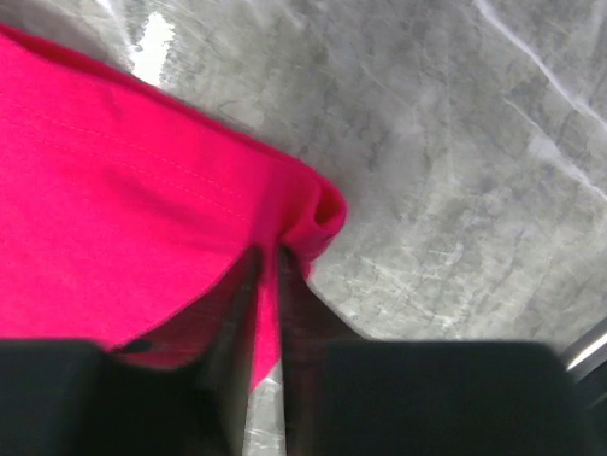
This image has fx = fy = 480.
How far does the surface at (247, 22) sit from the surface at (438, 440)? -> approx. 10.1 cm
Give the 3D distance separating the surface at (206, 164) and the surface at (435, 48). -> approx. 6.6 cm
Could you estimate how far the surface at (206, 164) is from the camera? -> approx. 13.0 cm
